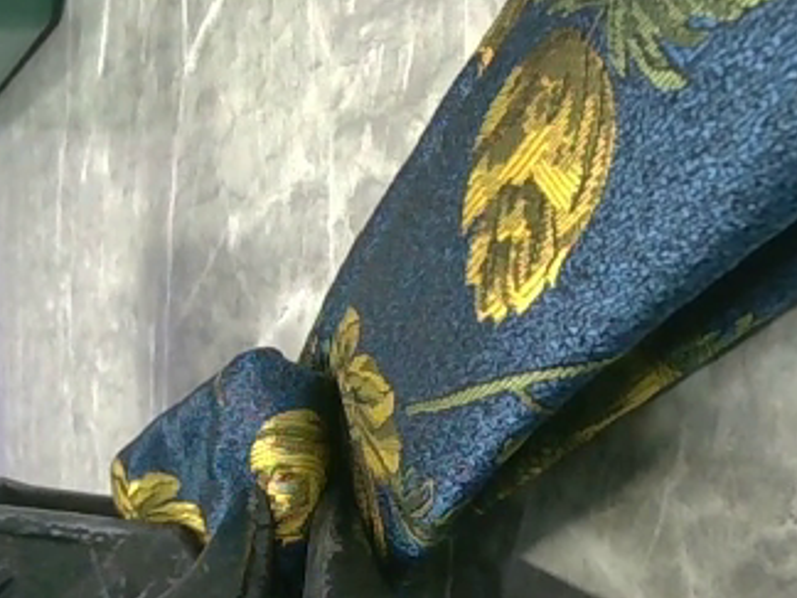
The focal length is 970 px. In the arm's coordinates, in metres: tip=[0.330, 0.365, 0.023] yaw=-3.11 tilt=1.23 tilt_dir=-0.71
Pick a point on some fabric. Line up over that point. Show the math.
Fabric: pixel (793, 25)
Where the gripper would land: (370, 505)
Offset right in the picture ≈ 0.085 m
Offset up in the picture ≈ 0.058 m
Picture right, in the arm's axes = (cos(yaw), sin(yaw)) = (cos(-3.11), sin(-3.11)) = (-1.000, -0.032)
Picture up, in the arm's axes = (-sin(yaw), cos(yaw)) = (0.032, -1.000)
Move = offset right × picture right + offset up × picture up = 0.085 × (-1.000, -0.032) + 0.058 × (0.032, -1.000) = (-0.083, -0.061) m
Target = tip + move = (0.330, 0.365) + (-0.083, -0.061) = (0.247, 0.304) m
Distance to move = √((-0.083)² + (-0.061)²) = 0.103 m
Lined up before the move (within 0.02 m)? 0.103 ≥ 0.02, so no
